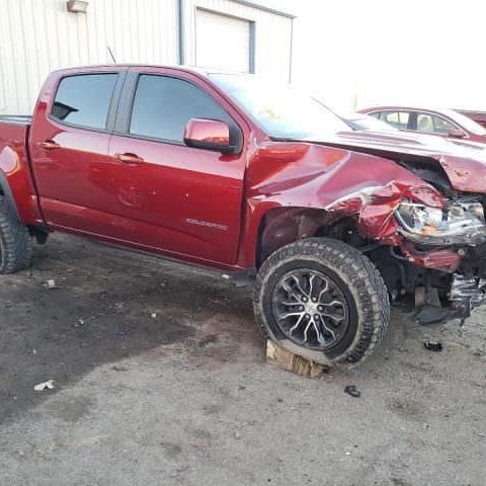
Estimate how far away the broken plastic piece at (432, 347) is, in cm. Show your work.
Opposite edges: (423, 346), (443, 347)
Real size ≈ 13.7 cm
Size in pixels = √((443 - 423)² + (347 - 346)²) = 20 px
Focal length ≈ 540 px
Distance from the camera = focal length · real size / size in pixels = 540 · 13.7 / 20 = 369.9 cm
